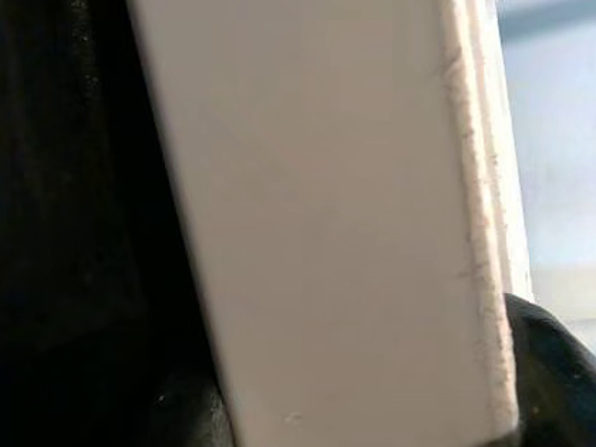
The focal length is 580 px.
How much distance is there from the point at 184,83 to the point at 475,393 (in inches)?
1.91

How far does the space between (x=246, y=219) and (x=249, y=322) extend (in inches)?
0.49

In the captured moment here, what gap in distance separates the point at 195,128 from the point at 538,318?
4.7 centimetres

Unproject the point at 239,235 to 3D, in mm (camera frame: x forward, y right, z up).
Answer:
(67, -7, -1)

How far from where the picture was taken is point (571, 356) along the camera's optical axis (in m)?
0.064

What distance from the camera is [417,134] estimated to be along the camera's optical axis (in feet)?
0.202

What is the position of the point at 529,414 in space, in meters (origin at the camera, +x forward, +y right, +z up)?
(0.062, 0.026, -0.021)

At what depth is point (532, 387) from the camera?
6.3 cm

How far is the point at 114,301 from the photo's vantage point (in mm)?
82

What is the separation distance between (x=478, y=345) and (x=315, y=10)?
0.041m

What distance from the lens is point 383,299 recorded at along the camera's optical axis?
0.065m

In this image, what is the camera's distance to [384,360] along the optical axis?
6.6 cm

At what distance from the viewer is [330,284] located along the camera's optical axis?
0.218ft

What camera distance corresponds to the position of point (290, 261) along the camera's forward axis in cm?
6.7

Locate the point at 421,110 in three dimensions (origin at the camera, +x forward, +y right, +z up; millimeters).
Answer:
(61, 13, 12)

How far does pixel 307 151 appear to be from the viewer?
64 mm

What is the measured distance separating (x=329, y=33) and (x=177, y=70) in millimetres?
18
